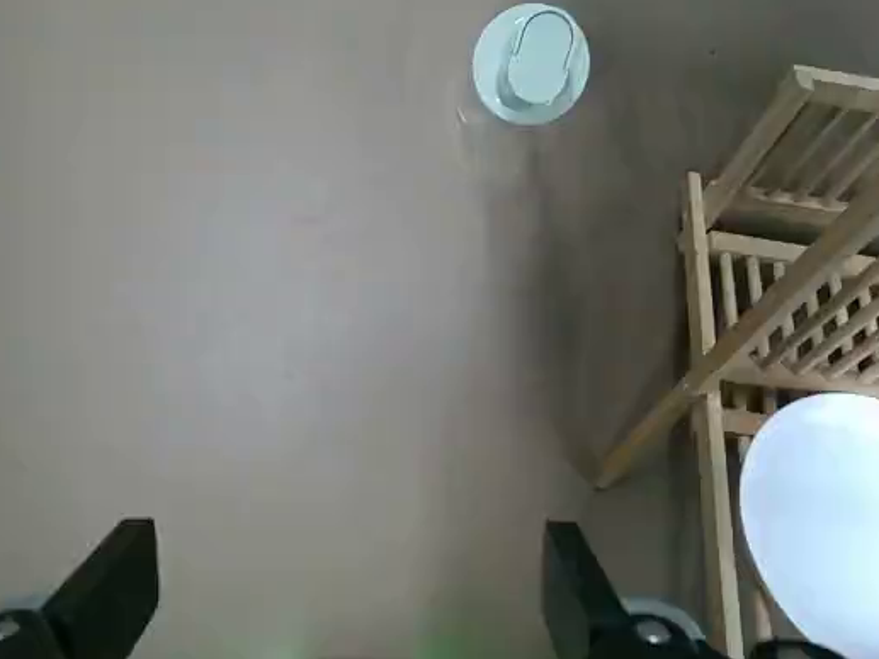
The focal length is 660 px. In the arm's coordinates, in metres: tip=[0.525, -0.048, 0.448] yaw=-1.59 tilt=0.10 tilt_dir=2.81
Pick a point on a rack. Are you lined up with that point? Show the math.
Rack: at (794, 291)
Spot straight below the gripper: (403, 263)
Offset right in the image ≈ 0.228 m
Offset up in the image ≈ 0.014 m, after correcting for the viewing angle (in raw pixels, the point is below the landing spot)
Image right, in the arm's axes = (cos(yaw), sin(yaw)) = (cos(-1.59), sin(-1.59)) = (-0.019, -1.000)
Image up, in the arm's axes = (-sin(yaw), cos(yaw)) = (1.000, -0.019)
Move = offset right * image right + offset up * image up = 0.228 * (-0.019, -1.000) + 0.014 * (1.000, -0.019) = (0.010, -0.228) m
Goal = tip + move = (0.525, -0.048) + (0.010, -0.228) = (0.535, -0.276) m
Length of the move = sqrt(0.010^2 + (-0.228)^2) = 0.228 m
Lined up (within 0.02 m)? 0.228 >= 0.02, so no
